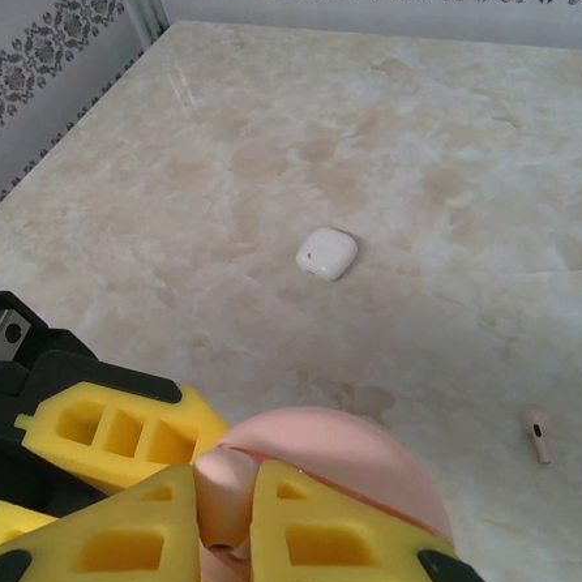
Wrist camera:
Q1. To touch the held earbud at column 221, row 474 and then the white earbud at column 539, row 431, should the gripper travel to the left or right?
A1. right

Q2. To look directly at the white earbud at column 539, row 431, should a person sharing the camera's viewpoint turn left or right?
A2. right

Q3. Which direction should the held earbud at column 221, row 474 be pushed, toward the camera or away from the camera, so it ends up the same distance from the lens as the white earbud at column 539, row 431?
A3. away from the camera

